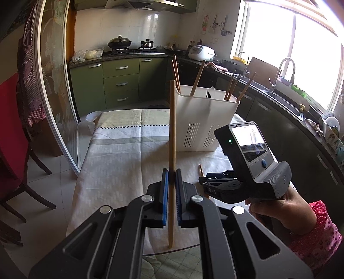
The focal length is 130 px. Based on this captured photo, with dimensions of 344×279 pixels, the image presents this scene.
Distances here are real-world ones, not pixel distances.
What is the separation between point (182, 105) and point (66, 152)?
884mm

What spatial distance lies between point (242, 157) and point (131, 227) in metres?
0.137

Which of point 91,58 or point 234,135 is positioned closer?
point 234,135

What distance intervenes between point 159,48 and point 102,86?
3.688 ft

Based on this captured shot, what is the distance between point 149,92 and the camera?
1.807 metres

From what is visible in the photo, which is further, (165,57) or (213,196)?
(165,57)

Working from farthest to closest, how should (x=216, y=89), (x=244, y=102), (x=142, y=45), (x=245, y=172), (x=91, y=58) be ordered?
(x=142, y=45)
(x=91, y=58)
(x=216, y=89)
(x=244, y=102)
(x=245, y=172)

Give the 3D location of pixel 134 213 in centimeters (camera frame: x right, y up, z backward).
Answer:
(-2.1, -4.1, -6.5)

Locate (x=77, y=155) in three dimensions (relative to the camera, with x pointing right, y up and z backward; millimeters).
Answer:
(-899, -136, -1038)

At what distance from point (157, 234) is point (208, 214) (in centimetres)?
18.1

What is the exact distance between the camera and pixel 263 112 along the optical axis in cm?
77.7

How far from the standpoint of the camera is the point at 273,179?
0.112m

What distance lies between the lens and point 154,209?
0.240 feet

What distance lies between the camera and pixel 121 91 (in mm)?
1557

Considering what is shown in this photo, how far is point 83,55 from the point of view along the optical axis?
1.112 meters

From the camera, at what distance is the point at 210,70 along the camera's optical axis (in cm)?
105.7

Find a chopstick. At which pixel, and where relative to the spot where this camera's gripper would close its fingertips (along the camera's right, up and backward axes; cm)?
(172, 129), offset (0.1, 4.6, 0.8)

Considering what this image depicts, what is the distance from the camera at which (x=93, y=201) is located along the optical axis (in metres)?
0.211
